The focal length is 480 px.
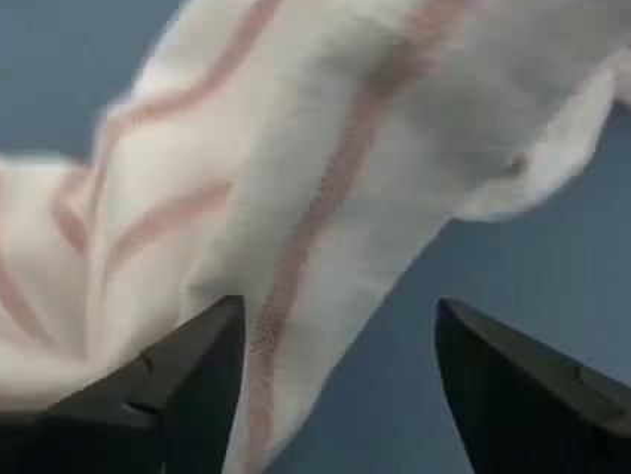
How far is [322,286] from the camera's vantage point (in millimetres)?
118

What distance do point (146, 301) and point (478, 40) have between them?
101mm

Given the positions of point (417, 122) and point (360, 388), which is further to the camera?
point (360, 388)

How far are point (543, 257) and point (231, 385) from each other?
0.139 metres

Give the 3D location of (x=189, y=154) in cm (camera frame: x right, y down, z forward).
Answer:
(-3.8, -2.5, 14.4)

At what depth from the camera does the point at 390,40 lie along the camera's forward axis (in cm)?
9.1

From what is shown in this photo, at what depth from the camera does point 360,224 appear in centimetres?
11.3

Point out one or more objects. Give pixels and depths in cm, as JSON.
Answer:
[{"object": "towel", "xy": [313, 185], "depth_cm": 10.6}]

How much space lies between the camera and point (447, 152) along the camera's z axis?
0.106m

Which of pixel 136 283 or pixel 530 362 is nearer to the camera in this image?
pixel 530 362

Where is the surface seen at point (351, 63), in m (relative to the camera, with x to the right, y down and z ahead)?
(0.007, -0.034, 0.094)

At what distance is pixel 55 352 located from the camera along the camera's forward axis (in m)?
0.146

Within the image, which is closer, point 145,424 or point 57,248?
point 145,424

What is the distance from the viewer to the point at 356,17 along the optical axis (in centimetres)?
9.1

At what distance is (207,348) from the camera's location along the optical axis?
0.251 feet

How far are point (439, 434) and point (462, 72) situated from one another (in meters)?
0.101

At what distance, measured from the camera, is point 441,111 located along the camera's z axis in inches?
3.92

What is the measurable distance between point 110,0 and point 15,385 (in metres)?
0.244
